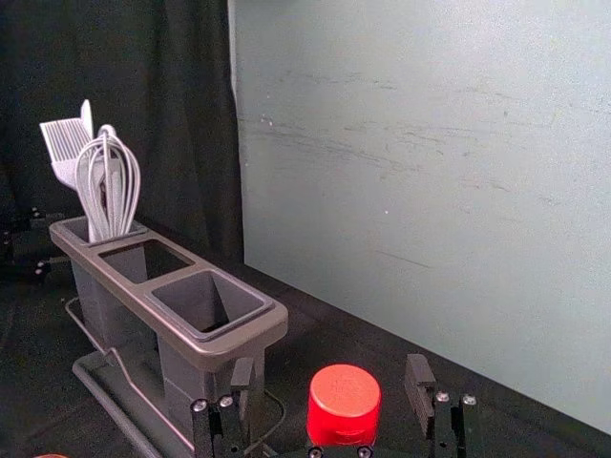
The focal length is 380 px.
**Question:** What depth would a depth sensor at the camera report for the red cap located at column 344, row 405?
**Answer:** approx. 142 millimetres

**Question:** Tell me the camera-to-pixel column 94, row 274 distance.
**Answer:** approx. 261 millimetres

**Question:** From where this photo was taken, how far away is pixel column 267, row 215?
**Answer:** approx. 978 millimetres

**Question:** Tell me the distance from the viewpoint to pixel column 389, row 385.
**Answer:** approx. 382 millimetres

